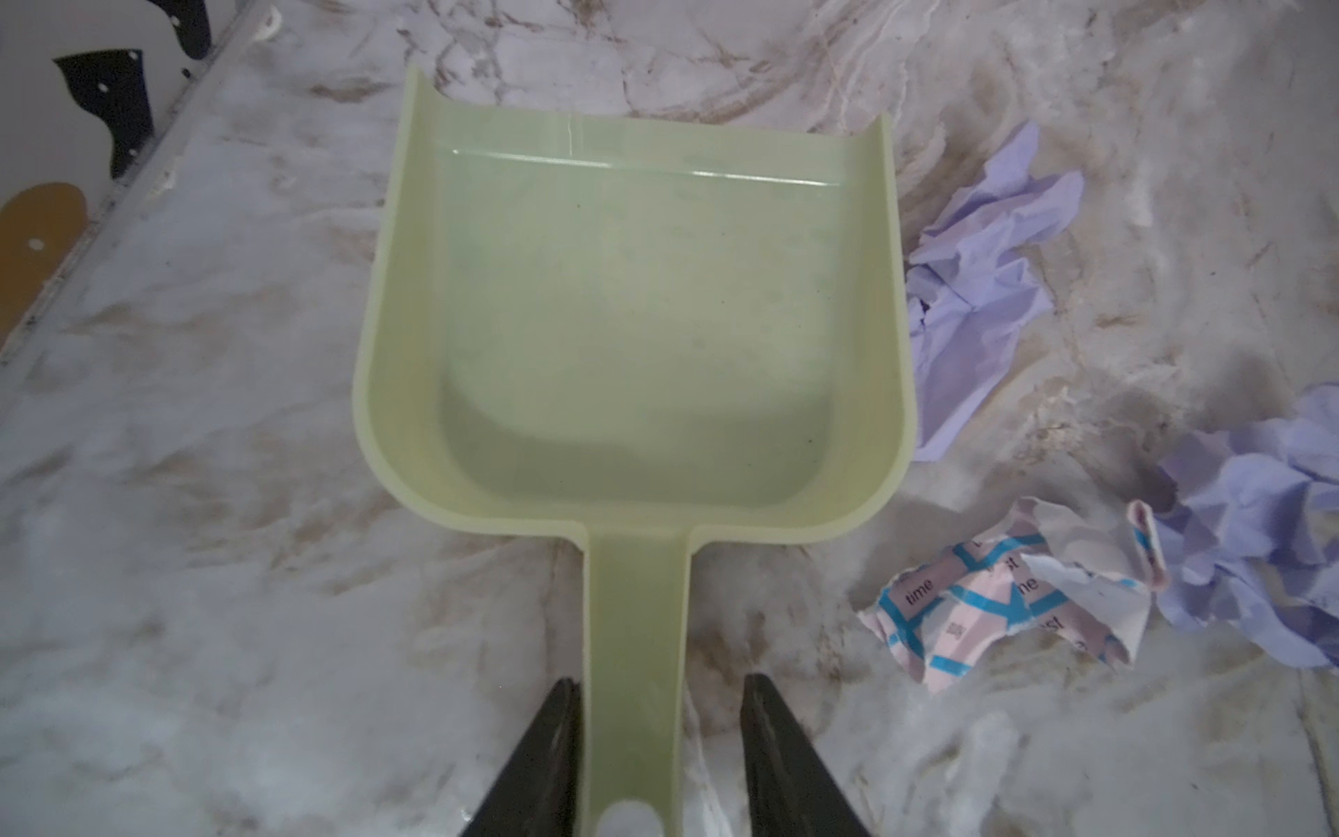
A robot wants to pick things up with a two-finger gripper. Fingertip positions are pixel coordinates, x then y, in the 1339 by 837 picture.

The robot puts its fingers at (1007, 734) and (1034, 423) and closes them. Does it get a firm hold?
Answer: Yes

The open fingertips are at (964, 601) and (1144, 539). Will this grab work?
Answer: No

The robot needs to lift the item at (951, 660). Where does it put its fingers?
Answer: [[985, 474], [1041, 695]]

